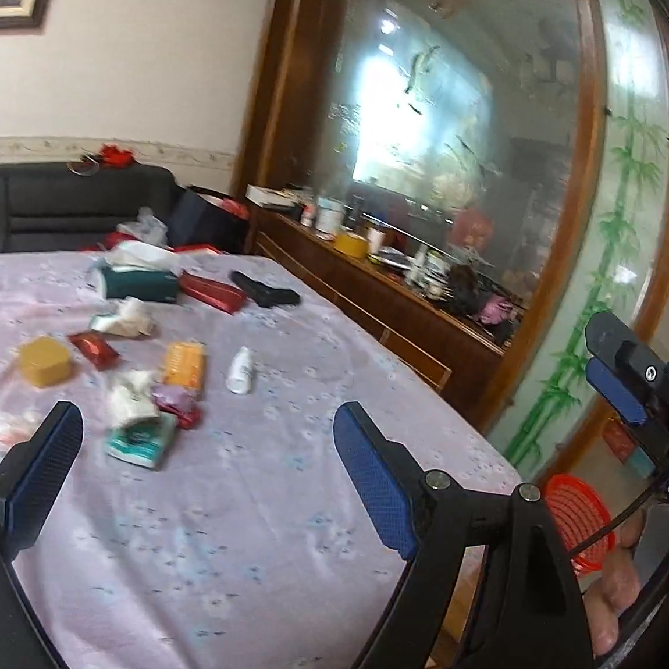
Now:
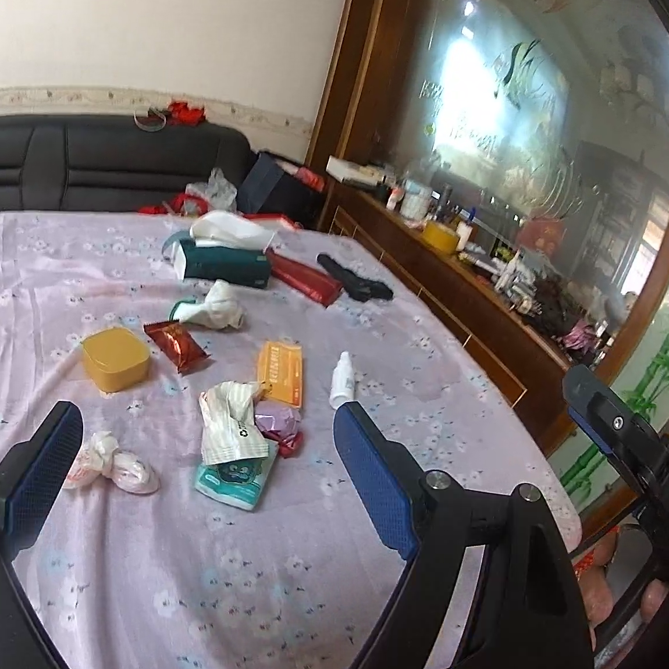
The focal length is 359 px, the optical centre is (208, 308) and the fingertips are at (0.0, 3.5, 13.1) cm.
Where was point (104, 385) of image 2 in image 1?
[36, 382]
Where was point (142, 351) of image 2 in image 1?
[66, 354]
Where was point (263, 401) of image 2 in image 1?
[164, 385]
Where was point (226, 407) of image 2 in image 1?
[127, 389]
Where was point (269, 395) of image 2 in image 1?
[170, 381]
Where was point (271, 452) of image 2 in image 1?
[169, 422]
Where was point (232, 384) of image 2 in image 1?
[135, 372]
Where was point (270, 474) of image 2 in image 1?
[172, 442]
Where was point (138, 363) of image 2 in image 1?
[60, 361]
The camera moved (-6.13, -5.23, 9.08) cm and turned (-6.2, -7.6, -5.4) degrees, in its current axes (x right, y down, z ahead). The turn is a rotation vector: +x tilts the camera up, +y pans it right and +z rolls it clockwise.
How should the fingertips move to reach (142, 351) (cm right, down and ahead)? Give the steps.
In image 1: (66, 354)
Lens distortion: small
With the camera's turn undone = (66, 354) rotated by (6.2, 7.6, 5.4) degrees = (118, 303)
Parallax in y = 303 - 351 = -48 px
Pixels from centre = 303 - 308 = -5 px
Depth = (focal length × move down - pixels from centre × move ahead) / parallax = (359 × (-5.23) - (-5) × 9.08) / (-48) = (-1877.57 - (-45.4)) / (-48) = -1832.17 / (-48) = 38.2 cm
Right of the camera = (x - centre x) × depth / focal length = (142 - 208) × 38.2 / 359 = -7.0 cm
Down from the camera = (y - centre y) × depth / focal length = (351 - 308) × 38.2 / 359 = 4.6 cm
Offset = (right, down, depth) - fingertips = (-7.0, 4.6, 38.2) - (0.0, 3.5, 13.1) = (-7.0, 1.1, 25.1) cm
Between the fingers? no
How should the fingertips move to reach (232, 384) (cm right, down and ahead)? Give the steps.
In image 1: (135, 372)
Lens distortion: small
With the camera's turn undone = (135, 372) rotated by (6.2, 7.6, 5.4) degrees = (180, 327)
Parallax in y = 327 - 384 = -57 px
Pixels from centre = 327 - 308 = 19 px
Depth = (focal length × move down - pixels from centre × move ahead) / parallax = (359 × (-5.23) - 19 × 9.08) / (-57) = (-1877.57 - 172.52) / (-57) = -2050.09 / (-57) = 36.0 cm
Right of the camera ≈ 2.5 cm
Down from the camera ≈ 7.8 cm
Offset = (right, down, depth) - fingertips = (2.5, 7.8, 36.0) - (0.0, 3.5, 13.1) = (2.5, 4.3, 22.9) cm
Between the fingers? no
